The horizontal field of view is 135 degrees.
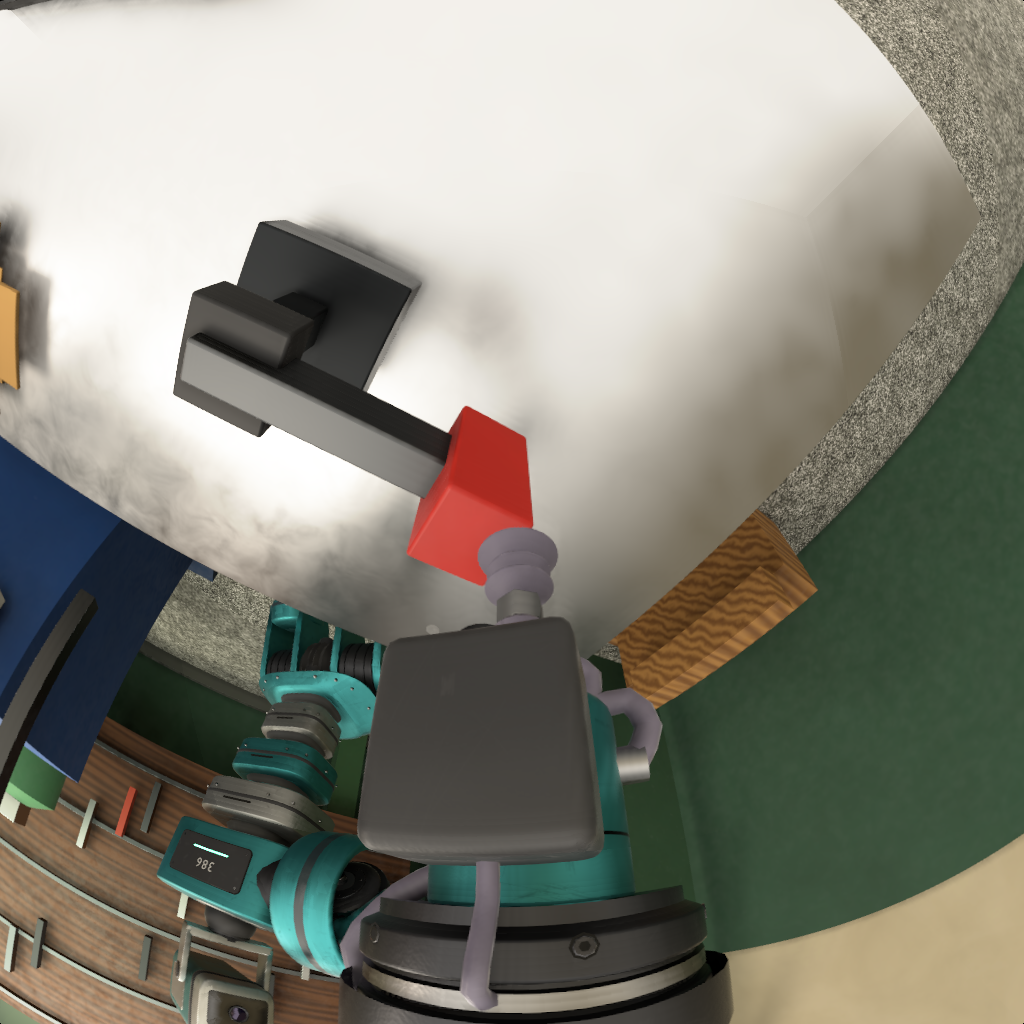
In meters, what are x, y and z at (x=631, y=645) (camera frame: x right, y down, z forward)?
(0.471, 0.526, 1.619)

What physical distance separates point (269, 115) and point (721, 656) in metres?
1.490

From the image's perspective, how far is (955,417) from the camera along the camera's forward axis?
1063mm

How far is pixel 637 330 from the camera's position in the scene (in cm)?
31.7

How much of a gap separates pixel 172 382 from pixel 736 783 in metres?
2.059

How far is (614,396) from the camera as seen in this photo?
1.157 ft

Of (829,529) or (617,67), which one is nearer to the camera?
(617,67)

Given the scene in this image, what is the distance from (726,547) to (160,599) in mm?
1990

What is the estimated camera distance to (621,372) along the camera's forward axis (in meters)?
0.339

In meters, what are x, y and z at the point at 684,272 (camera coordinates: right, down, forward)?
(0.134, -0.187, 0.286)

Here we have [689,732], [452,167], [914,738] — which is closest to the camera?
[452,167]

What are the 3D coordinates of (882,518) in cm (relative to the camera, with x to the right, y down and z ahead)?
(148.4, 2.6, 130.3)

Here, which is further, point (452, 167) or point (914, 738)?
point (914, 738)

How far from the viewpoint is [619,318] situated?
31.2 cm

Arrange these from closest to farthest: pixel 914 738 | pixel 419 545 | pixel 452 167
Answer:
pixel 419 545 → pixel 452 167 → pixel 914 738

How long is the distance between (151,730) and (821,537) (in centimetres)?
375.6

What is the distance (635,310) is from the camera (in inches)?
12.09

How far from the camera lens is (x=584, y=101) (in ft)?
0.680

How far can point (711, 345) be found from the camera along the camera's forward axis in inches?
12.67

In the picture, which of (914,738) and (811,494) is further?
(811,494)

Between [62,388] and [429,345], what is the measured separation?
47.1cm

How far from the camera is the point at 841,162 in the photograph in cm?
20.6

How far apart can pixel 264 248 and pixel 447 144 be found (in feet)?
0.478
